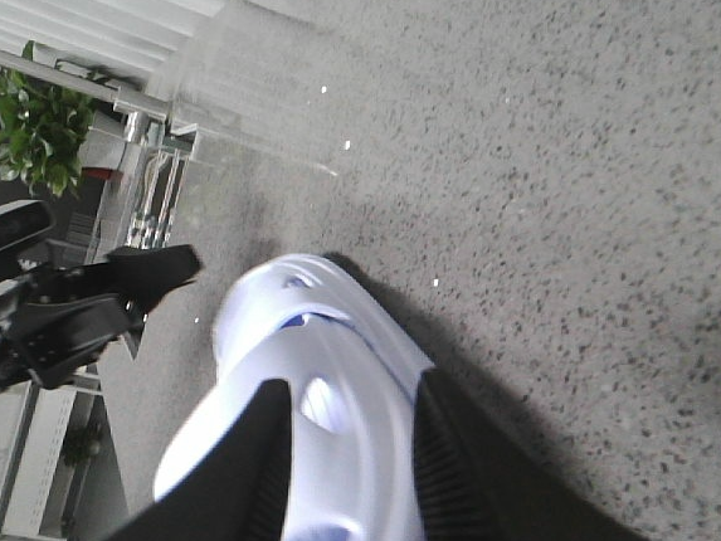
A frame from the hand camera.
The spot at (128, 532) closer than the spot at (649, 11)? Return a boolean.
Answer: true
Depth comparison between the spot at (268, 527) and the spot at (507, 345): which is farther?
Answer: the spot at (507, 345)
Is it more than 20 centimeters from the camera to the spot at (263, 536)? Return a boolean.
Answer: false
